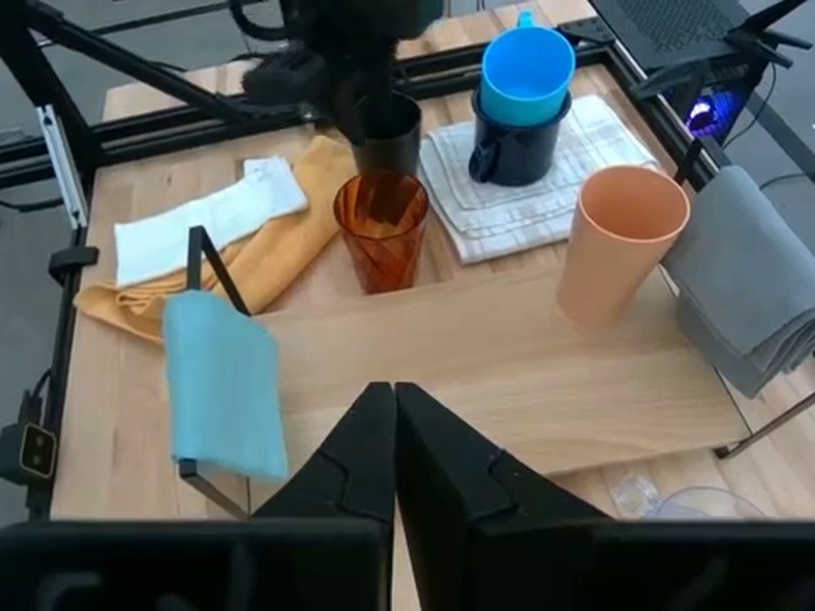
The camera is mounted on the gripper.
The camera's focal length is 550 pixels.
Is the orange cup @ column 632, row 213 on the left or right of the gripper as seen in the photo?
right
How far does the arm still need to advance before the fingertips are even with the orange cup @ column 632, row 213? Round it.
34 centimeters
